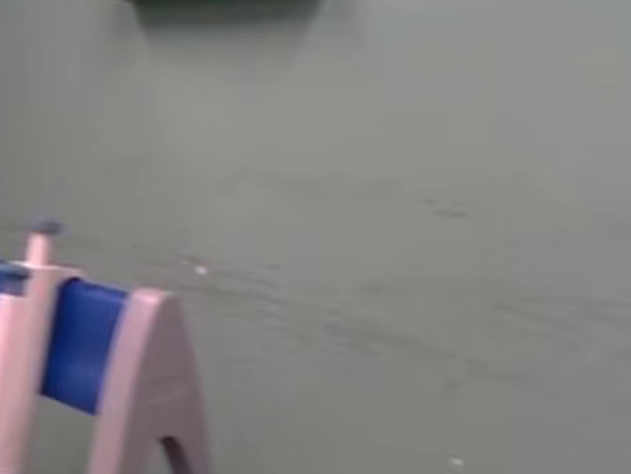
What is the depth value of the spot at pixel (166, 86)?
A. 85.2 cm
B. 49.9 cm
A
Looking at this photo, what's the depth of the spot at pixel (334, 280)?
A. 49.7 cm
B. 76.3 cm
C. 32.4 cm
B
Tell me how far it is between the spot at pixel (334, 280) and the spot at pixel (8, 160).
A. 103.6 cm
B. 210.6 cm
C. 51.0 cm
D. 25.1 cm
C
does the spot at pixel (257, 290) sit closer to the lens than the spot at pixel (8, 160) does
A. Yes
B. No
A
